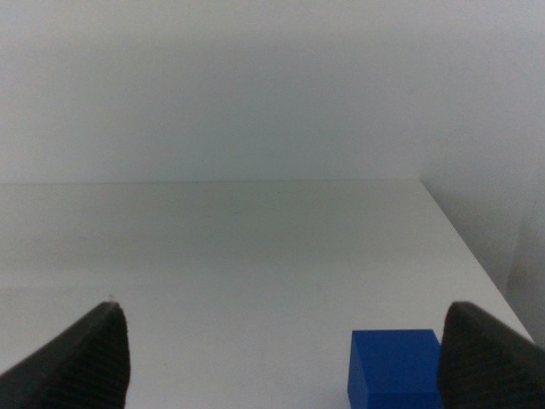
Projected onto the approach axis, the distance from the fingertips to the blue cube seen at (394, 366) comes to 135 mm.
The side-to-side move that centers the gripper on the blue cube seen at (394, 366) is 69 mm to the right.
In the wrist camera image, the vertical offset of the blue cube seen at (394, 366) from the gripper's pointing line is 107 mm down.
